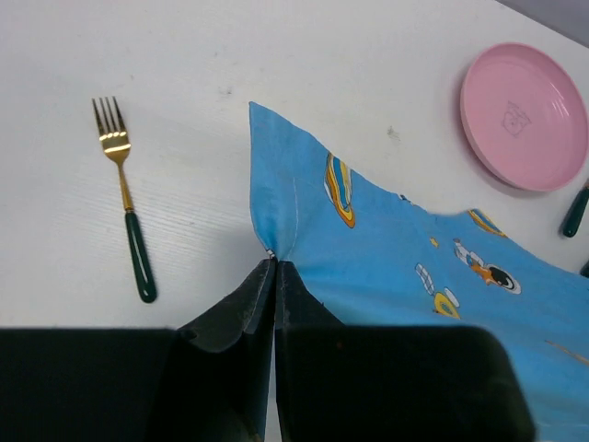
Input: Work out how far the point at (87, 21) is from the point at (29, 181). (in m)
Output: About 0.167 m.
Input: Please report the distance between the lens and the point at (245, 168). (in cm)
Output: Approximately 36.2 cm.
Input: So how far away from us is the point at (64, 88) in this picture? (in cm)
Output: Looks like 33.3 cm.
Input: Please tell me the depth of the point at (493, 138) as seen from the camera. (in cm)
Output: 44.0 cm.
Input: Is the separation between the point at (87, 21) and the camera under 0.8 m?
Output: yes
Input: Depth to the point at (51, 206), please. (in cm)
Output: The depth is 31.5 cm.
